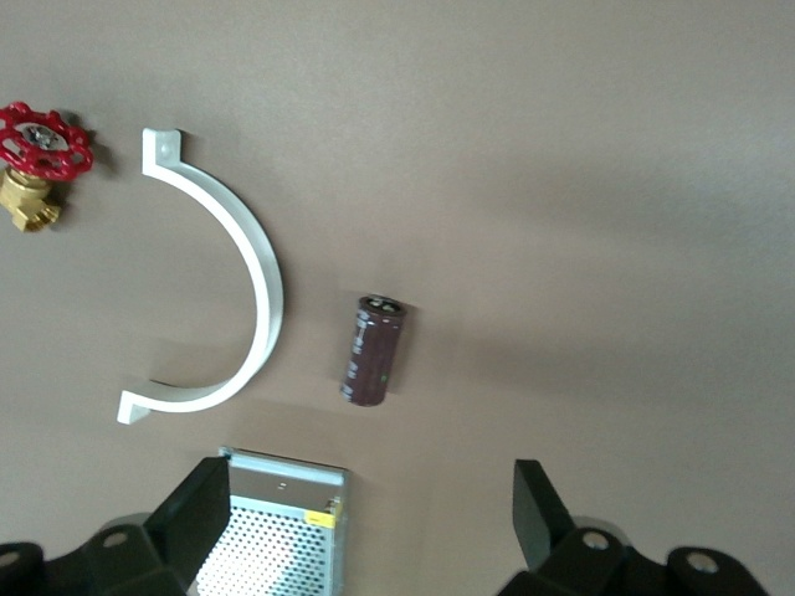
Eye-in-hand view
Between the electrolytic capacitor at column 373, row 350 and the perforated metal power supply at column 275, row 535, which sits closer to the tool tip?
The electrolytic capacitor.
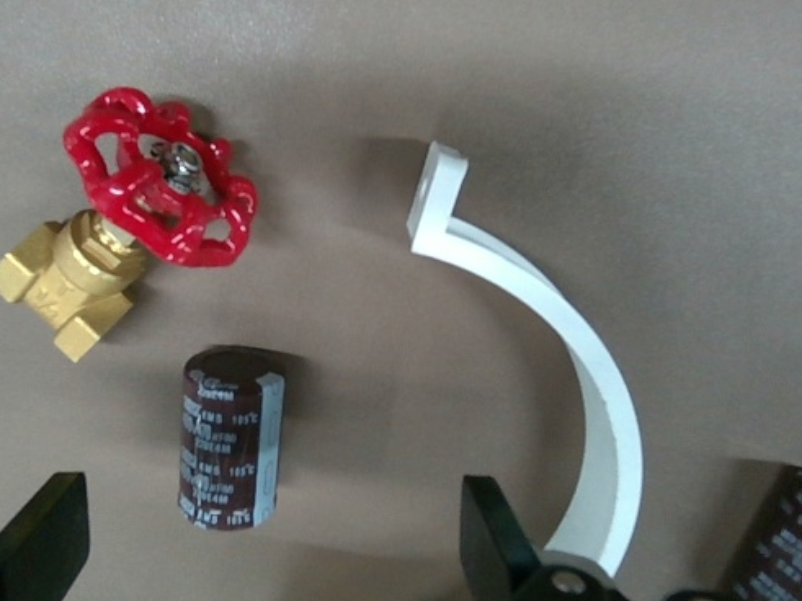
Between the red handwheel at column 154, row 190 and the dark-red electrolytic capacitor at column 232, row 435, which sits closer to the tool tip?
The dark-red electrolytic capacitor.
